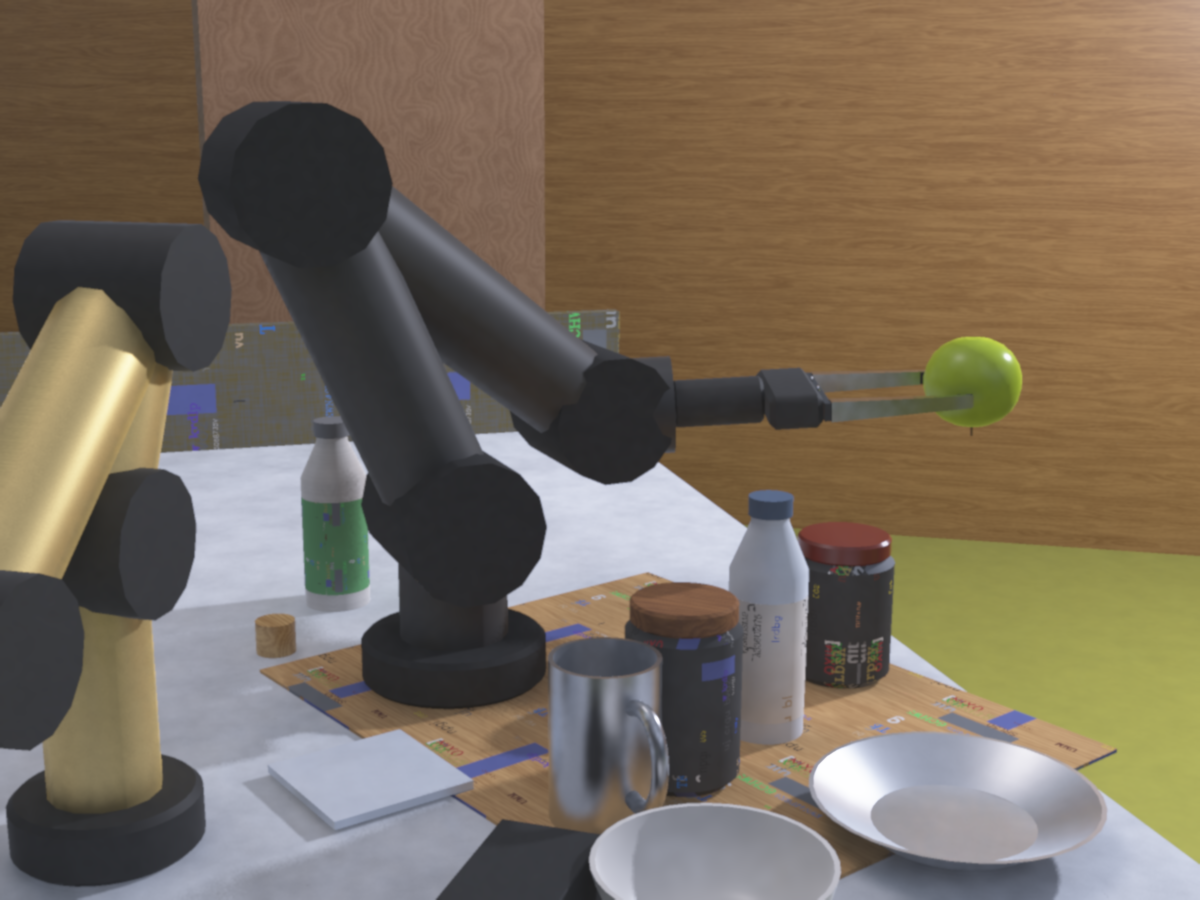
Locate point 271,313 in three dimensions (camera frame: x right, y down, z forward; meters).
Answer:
(-0.480, -0.199, 2.227)

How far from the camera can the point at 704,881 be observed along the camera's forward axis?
843mm

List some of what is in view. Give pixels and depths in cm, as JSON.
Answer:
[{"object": "bottle", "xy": [771, 620], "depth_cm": 102.1}, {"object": "jar", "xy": [847, 603], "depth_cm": 111.7}]

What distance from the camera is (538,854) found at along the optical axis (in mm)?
812

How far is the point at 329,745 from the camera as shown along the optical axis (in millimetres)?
1044

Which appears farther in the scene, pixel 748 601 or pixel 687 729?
pixel 748 601

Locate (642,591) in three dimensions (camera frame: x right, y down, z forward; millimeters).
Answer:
(27, 91, 980)

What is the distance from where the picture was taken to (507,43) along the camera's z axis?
2.23 m

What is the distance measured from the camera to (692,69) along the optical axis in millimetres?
3644

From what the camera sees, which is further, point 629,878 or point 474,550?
point 474,550

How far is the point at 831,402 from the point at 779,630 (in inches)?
11.11

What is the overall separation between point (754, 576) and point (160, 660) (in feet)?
1.61

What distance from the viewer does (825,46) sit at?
356.2 centimetres

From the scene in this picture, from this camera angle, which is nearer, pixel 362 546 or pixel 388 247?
pixel 388 247

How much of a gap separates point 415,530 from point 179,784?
24.3cm

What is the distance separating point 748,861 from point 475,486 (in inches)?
13.77

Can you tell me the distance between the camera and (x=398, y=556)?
1094mm

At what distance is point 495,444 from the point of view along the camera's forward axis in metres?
1.92
